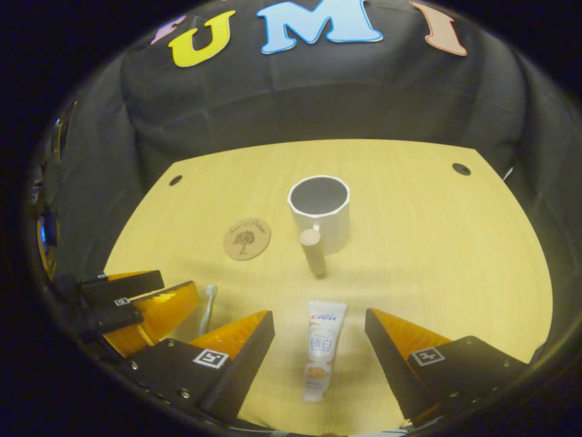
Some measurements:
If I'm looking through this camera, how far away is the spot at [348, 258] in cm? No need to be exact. 26 centimetres
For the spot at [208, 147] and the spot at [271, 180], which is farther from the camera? the spot at [208, 147]
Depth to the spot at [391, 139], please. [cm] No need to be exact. 48 centimetres
